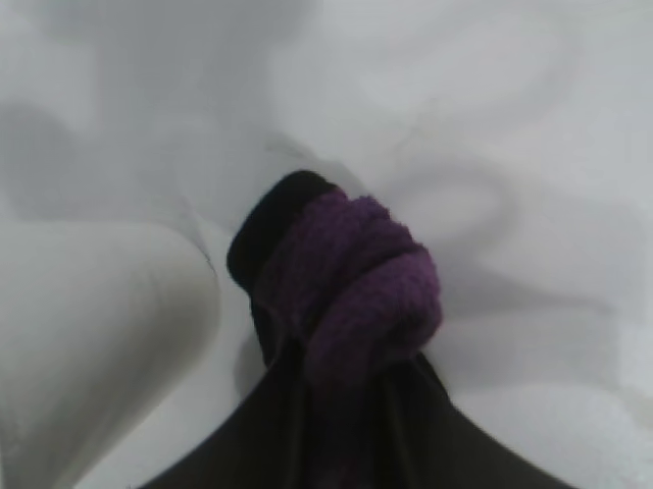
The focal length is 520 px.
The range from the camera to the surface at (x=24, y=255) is 18 cm.
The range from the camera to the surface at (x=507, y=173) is 14 cm.
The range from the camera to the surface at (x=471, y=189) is 14 cm.
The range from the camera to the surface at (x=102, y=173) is 17 cm.
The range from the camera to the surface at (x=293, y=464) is 7 cm.
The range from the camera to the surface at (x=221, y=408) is 16 cm.
